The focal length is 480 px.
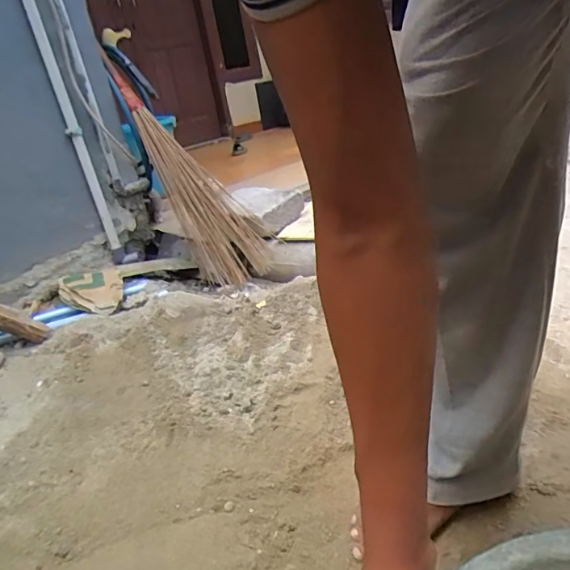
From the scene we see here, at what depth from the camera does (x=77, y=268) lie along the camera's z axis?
130.5 centimetres

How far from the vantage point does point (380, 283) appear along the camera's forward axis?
333 mm

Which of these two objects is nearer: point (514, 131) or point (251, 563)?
point (514, 131)

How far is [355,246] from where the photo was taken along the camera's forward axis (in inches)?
12.76

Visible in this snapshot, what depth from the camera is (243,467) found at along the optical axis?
741 mm

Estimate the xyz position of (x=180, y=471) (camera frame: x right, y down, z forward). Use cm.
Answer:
(-16.1, 28.7, 73.9)

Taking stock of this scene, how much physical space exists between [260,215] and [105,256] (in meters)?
0.449

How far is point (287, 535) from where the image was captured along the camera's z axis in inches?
25.19

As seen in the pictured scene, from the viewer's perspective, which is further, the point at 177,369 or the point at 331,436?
the point at 177,369

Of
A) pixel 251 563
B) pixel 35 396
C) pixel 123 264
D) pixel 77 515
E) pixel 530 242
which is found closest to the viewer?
pixel 530 242

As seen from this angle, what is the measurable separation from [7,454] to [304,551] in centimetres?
52.8

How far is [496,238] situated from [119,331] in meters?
0.878

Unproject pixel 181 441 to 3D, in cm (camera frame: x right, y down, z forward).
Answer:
(-17.4, 26.2, 80.5)

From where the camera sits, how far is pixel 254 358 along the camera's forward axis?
100.3cm

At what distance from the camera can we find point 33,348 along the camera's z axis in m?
1.041

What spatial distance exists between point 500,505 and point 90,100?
4.181ft

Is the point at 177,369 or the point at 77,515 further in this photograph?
the point at 177,369

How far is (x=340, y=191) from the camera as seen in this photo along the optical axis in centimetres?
29.9

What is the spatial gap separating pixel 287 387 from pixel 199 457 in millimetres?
212

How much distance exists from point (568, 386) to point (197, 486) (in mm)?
630

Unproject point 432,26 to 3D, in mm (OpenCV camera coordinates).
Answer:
(123, -216, 401)

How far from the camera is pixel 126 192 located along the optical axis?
1380mm

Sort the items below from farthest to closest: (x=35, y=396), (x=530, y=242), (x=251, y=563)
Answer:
(x=35, y=396) → (x=251, y=563) → (x=530, y=242)
